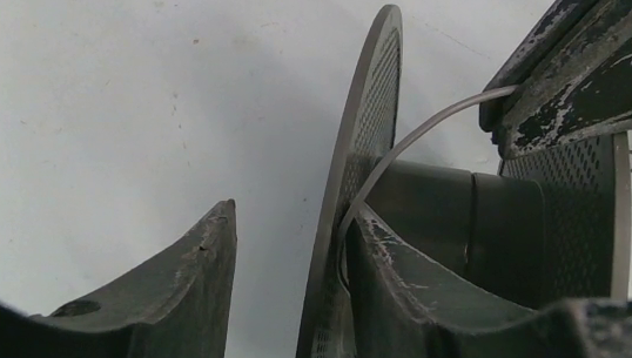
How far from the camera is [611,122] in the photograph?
0.383 feet

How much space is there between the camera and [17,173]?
35.6cm

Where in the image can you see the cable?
(429,127)

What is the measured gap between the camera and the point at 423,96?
342mm

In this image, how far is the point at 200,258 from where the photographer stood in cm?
9.9

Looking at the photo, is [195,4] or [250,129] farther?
[195,4]

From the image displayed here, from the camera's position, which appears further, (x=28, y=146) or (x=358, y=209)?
(x=28, y=146)

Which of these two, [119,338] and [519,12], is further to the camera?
[519,12]

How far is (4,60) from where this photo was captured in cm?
39.1

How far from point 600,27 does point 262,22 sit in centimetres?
30.8

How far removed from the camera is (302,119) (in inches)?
13.65

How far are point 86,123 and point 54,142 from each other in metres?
0.027

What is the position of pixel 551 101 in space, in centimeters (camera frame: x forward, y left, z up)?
(10.6, -4.9, 1.6)

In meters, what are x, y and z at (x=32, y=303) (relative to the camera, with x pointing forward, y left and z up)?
(0.323, 0.184, -0.080)

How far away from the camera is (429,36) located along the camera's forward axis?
1.174 ft

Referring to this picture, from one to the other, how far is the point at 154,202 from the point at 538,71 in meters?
0.281

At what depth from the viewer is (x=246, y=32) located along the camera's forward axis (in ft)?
1.231

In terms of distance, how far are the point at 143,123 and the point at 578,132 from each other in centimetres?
30.5
